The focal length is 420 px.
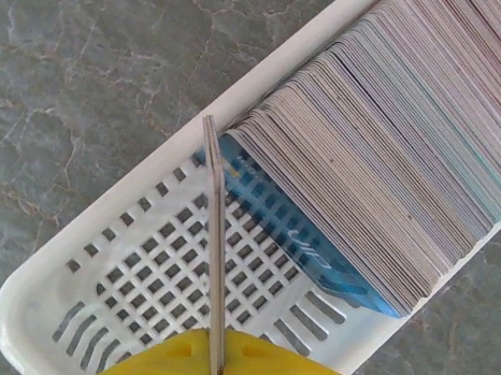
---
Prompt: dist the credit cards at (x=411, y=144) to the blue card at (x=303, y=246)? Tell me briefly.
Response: They're about 52 mm apart.

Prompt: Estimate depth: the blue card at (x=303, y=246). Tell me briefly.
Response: Maybe 159 mm.

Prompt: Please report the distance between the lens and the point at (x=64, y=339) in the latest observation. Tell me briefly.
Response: Close to 150 mm.

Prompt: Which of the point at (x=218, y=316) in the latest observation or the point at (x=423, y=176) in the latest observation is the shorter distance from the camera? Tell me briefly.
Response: the point at (x=218, y=316) in the latest observation

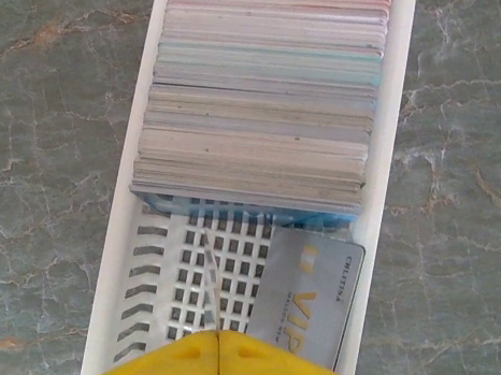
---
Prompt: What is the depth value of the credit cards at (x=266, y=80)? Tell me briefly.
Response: Maybe 158 mm.

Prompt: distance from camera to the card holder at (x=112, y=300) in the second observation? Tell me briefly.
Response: The card holder at (x=112, y=300) in the second observation sits about 169 mm away.

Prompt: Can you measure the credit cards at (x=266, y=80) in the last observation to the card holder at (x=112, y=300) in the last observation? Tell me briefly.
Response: Close to 107 mm.

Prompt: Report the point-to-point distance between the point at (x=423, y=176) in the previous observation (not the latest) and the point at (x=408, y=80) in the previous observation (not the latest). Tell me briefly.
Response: roughly 32 mm

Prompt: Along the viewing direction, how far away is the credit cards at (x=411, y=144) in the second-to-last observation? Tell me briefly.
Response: 142 mm from the camera.

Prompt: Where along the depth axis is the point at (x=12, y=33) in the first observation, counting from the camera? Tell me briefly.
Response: About 161 mm from the camera.

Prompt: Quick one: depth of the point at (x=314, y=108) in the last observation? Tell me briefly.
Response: Roughly 157 mm.

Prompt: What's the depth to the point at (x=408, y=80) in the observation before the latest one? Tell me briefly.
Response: About 141 mm.

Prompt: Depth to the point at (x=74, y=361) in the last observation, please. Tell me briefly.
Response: 206 mm.

